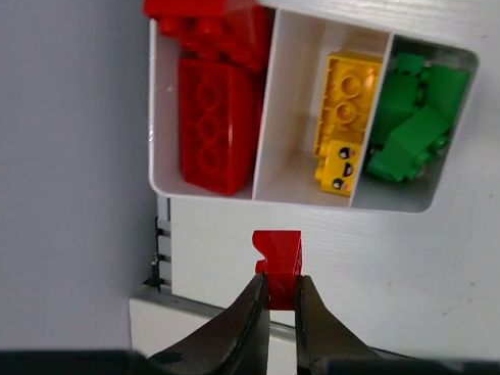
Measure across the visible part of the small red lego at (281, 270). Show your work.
Physical size ≈ 1.7 cm
Endpoints: (255, 270), (300, 270)
Apparent size = 300 − 255 = 45 px
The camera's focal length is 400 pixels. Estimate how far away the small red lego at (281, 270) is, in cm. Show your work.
Distance = focal length × physical size / apparent size = 400 × 1.7 / 45 = 15.1 cm
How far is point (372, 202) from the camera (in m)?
0.239
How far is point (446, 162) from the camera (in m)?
0.227
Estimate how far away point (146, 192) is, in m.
0.395
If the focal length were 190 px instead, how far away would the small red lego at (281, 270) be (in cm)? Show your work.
Distance = focal length × physical size / apparent size = 190 × 1.7 / 45 = 7.2 cm
